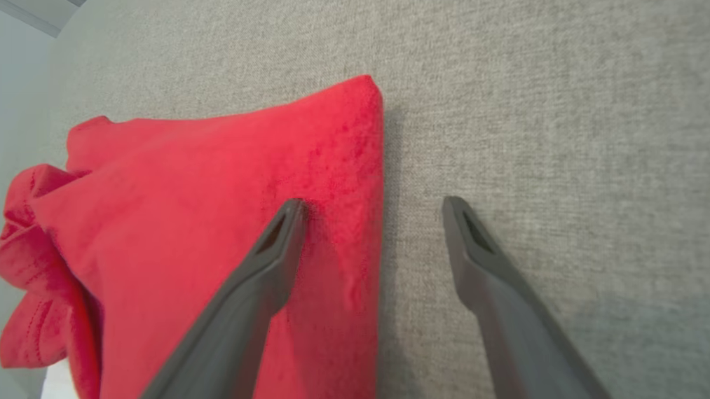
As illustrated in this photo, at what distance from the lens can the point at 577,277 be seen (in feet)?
0.283

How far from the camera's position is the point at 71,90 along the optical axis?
1.066ft

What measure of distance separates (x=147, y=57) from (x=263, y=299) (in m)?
0.248

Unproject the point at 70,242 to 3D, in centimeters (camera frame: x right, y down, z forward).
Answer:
(-11.1, 1.7, 13.5)

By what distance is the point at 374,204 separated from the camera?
107 mm

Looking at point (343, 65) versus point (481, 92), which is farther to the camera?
point (343, 65)

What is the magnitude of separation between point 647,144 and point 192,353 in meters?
0.112

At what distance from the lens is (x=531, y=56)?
10.2cm

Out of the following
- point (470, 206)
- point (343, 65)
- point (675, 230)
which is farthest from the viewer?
point (343, 65)

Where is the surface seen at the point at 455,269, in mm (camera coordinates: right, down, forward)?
(26, 18, 88)

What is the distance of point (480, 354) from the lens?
0.095 meters

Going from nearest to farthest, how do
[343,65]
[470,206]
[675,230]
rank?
1. [675,230]
2. [470,206]
3. [343,65]

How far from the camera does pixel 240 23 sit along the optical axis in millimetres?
189

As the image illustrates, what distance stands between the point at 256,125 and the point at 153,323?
2.97 inches

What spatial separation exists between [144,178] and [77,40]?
1.231 ft

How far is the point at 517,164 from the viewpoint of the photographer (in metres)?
0.098

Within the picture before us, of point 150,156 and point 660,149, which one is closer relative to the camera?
point 660,149

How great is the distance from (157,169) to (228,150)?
33mm

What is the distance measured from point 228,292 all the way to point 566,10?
0.121 m

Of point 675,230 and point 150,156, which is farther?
point 150,156

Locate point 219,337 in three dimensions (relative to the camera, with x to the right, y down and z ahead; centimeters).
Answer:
(-2.5, 2.5, 6.5)

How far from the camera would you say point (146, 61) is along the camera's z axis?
0.245 meters

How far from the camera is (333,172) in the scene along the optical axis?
0.355ft
